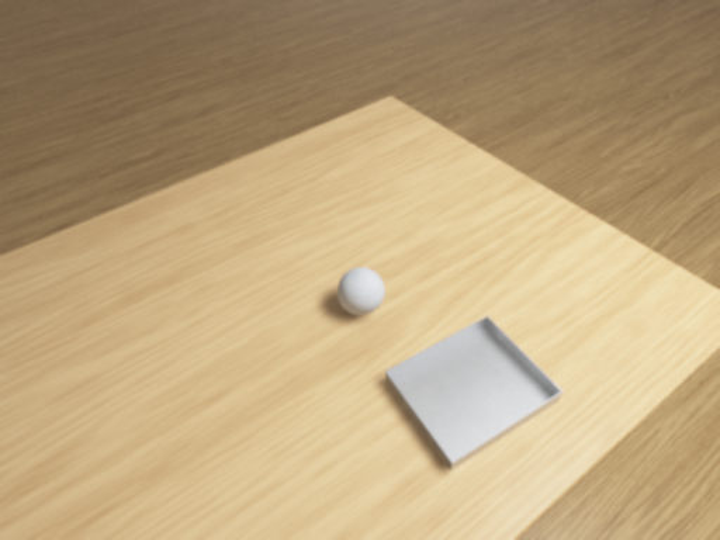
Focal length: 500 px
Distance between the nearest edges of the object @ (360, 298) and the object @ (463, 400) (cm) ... 9.0
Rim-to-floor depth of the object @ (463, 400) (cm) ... 2.2
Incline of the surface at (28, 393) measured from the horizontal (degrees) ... 0
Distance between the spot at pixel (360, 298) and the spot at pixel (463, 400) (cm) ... 18.4
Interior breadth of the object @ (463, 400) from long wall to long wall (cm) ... 13.3
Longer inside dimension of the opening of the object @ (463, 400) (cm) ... 16.1
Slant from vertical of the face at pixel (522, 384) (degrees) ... 90
